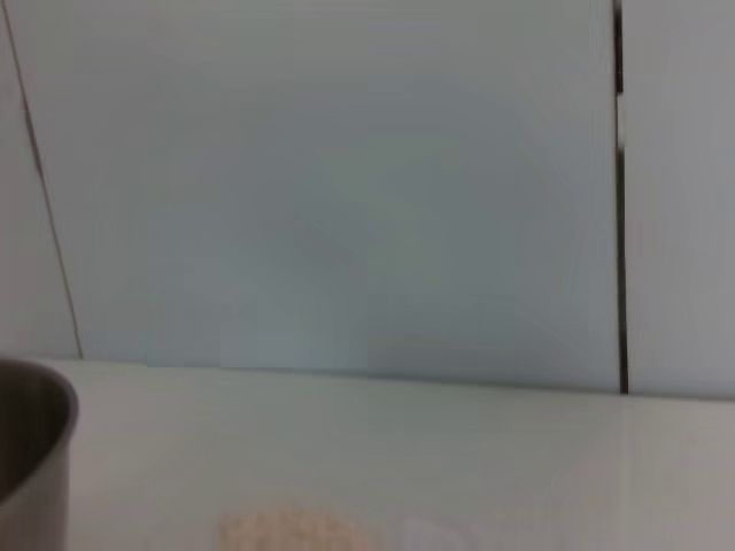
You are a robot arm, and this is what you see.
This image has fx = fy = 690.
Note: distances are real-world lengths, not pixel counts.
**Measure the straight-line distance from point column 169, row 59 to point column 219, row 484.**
about 26.0 cm

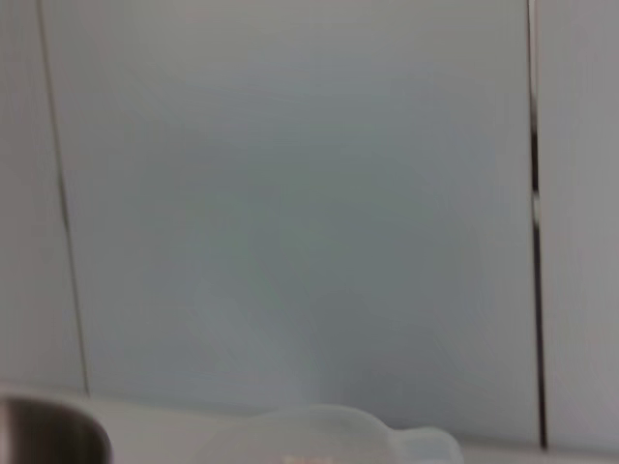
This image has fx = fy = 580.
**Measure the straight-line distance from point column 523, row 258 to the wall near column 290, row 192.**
about 16.9 cm

